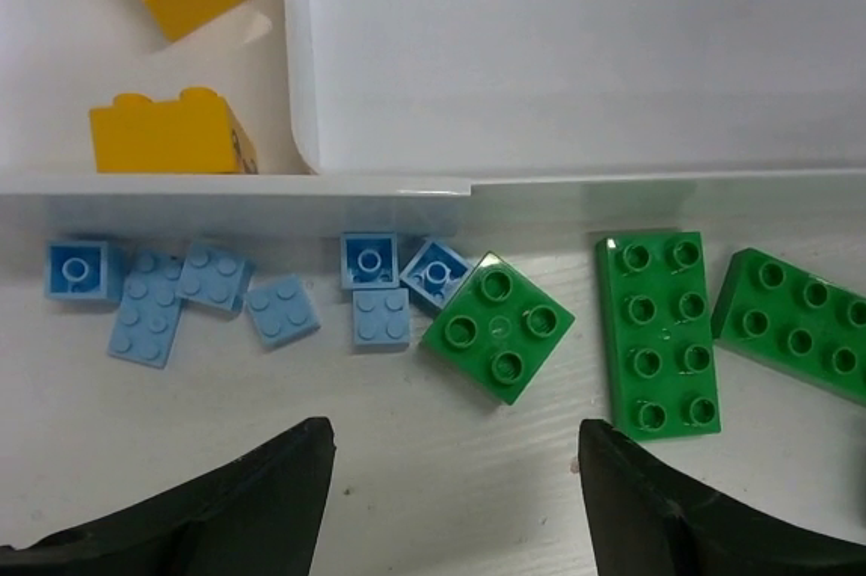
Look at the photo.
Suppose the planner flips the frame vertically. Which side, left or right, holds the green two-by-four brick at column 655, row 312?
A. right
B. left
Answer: A
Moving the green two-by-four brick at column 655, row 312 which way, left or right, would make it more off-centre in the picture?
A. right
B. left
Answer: A
